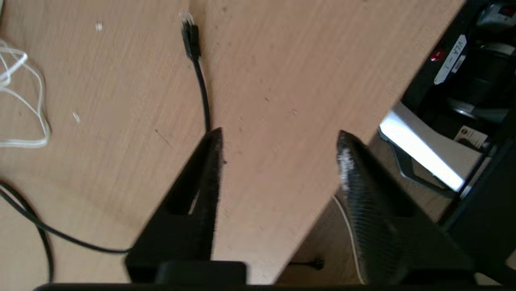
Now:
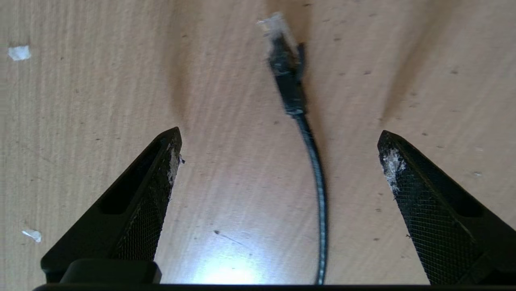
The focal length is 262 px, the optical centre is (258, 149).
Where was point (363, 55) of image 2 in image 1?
[227, 35]
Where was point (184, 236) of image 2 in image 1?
[140, 131]
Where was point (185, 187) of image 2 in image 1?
[145, 99]
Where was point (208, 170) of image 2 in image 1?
[157, 90]
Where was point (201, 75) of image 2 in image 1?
[160, 40]
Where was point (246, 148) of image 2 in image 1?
[175, 79]
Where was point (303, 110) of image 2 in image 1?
[196, 58]
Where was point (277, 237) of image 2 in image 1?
[185, 141]
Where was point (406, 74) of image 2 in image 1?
[247, 46]
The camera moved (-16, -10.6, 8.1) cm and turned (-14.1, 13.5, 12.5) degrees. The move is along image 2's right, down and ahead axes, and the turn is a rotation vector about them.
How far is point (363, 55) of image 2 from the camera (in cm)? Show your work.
Same point in image 1: (227, 35)
Lens distortion: small
Without the rotation = (227, 35) rotated by (14.1, -13.5, -12.5) degrees = (112, -46)
Parallax in x = 112 - 363 = -251 px
Pixels from centre = 112 - 258 = -146 px
Depth = (focal length · move right - pixels from centre · move ahead) / parallax = (262 · (-16) - (-146) · 8.1) / (-251) = (-4192 - (-1182.6)) / (-251) = -3009.4 / (-251) = 12.0 cm
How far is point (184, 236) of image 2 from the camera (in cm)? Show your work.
Same point in image 1: (140, 131)
Lens distortion: small
Without the rotation = (140, 131) rotated by (14.1, -13.5, -12.5) degrees = (39, 95)
Parallax in x = 39 - 184 = -145 px
Pixels from centre = 39 - 258 = -219 px
Depth = (focal length · move right - pixels from centre · move ahead) / parallax = (262 · (-16) - (-219) · 8.1) / (-145) = (-4192 - (-1773.9)) / (-145) = -2418.1 / (-145) = 16.7 cm
